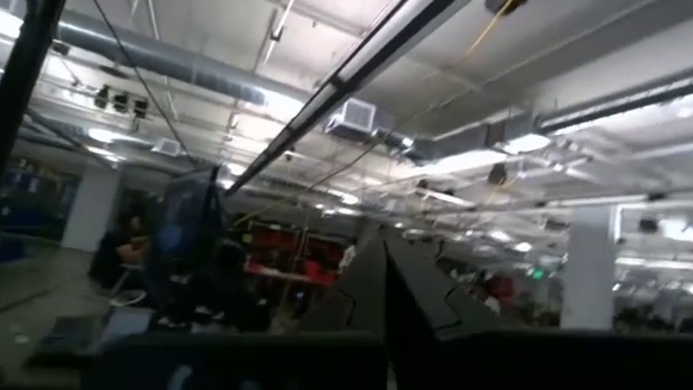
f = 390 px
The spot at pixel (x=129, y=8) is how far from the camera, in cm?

345.5

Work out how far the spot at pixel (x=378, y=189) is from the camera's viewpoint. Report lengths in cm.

614.3

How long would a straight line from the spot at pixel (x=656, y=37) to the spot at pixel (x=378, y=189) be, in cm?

402.4

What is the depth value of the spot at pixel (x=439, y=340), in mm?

61

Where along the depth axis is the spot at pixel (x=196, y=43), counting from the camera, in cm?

377.8

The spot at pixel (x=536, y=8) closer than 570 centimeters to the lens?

Yes.

